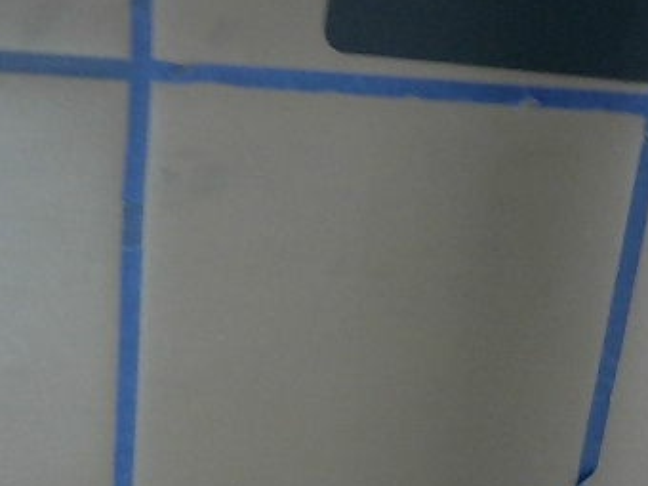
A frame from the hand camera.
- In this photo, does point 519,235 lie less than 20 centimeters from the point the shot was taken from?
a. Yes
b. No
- b
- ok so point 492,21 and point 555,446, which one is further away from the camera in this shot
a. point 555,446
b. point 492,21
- a
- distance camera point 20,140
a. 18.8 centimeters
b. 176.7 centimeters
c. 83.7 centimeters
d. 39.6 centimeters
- d
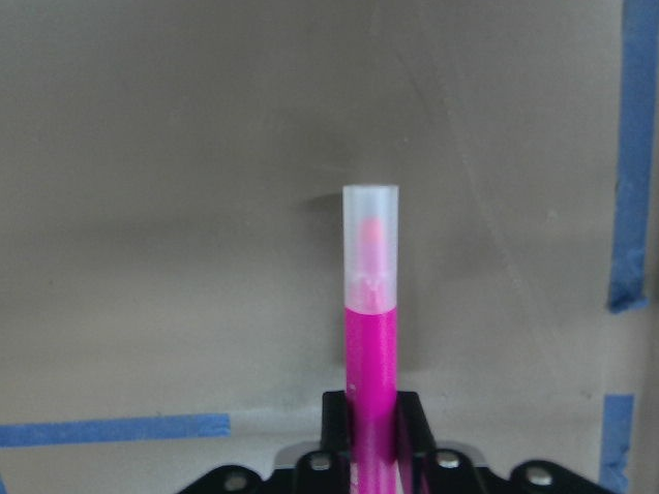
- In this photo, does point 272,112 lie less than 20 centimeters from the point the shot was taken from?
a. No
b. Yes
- b
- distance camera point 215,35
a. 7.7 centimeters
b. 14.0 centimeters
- b
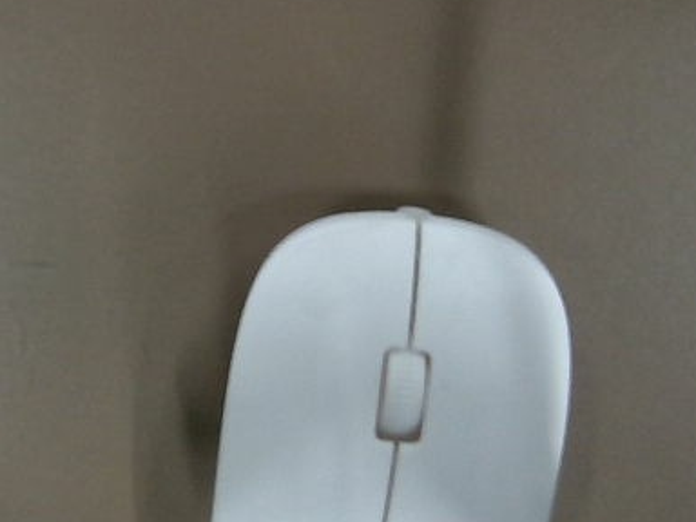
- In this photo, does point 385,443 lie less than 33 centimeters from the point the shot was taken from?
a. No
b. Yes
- b
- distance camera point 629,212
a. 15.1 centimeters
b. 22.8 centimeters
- a
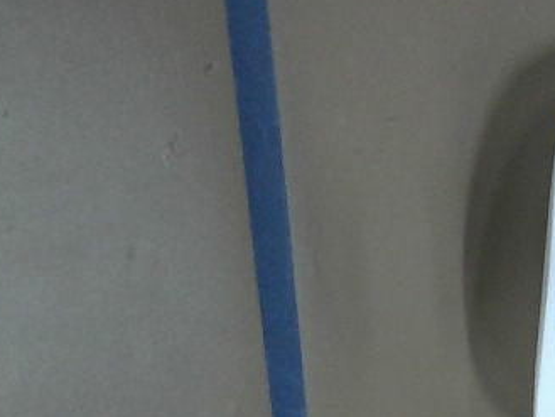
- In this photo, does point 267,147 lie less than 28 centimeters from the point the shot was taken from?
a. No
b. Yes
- b
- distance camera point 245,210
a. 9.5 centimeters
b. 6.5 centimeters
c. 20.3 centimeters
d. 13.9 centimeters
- c
